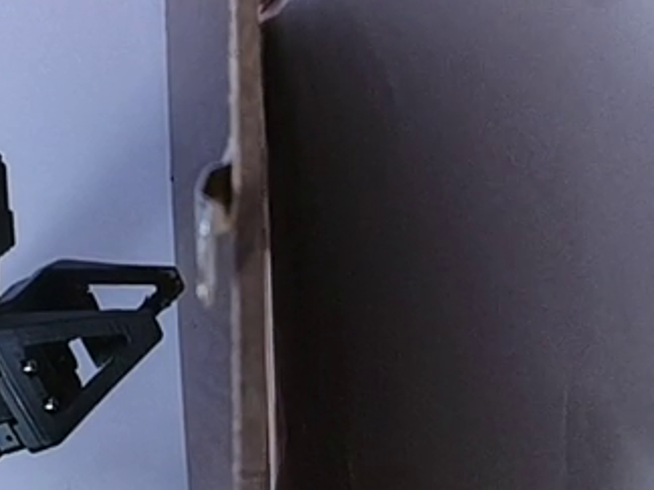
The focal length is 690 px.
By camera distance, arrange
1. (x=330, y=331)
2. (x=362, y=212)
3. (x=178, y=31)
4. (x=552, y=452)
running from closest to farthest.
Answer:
(x=552, y=452)
(x=362, y=212)
(x=330, y=331)
(x=178, y=31)

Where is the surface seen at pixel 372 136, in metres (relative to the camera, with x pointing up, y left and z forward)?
(0.041, -0.017, 0.255)

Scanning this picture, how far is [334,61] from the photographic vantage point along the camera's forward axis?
28.5 cm

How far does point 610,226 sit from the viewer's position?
14.1 centimetres

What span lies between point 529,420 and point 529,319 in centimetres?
2.6

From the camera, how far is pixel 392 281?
0.25m

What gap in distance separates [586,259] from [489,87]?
56 mm

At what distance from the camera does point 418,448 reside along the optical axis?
0.747ft

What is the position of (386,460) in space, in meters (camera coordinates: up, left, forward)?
(-0.082, -0.024, 0.253)

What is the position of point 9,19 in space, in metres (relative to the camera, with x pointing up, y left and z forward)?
(0.278, 0.371, 0.728)

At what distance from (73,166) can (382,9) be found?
60.2cm

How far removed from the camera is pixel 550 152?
0.521 feet

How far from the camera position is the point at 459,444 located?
20.3 centimetres

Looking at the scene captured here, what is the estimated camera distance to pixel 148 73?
786 mm

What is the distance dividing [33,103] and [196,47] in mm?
264

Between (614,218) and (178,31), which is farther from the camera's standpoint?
(178,31)

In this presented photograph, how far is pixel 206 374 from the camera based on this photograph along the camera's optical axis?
611mm

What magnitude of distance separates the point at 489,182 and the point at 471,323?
4.2 centimetres

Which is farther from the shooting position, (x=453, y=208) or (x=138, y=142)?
(x=138, y=142)

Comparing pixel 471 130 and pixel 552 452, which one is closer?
pixel 552 452

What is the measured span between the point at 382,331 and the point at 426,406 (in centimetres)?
4.2

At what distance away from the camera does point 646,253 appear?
132 mm

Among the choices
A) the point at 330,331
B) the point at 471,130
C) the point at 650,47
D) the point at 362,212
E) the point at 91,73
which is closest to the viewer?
the point at 650,47
